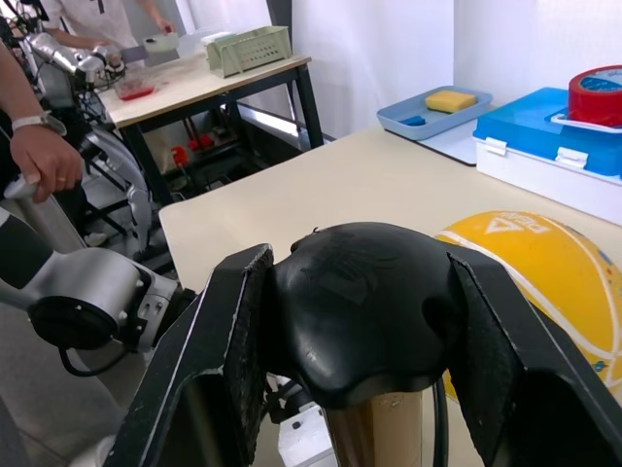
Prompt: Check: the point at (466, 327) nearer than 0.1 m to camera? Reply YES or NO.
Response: YES

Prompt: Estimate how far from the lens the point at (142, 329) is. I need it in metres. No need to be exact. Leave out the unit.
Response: 0.32

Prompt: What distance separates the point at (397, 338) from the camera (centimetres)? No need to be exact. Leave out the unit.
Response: 7

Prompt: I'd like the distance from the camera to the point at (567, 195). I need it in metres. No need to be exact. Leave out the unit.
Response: 0.53

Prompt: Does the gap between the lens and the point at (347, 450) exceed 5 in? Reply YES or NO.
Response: NO

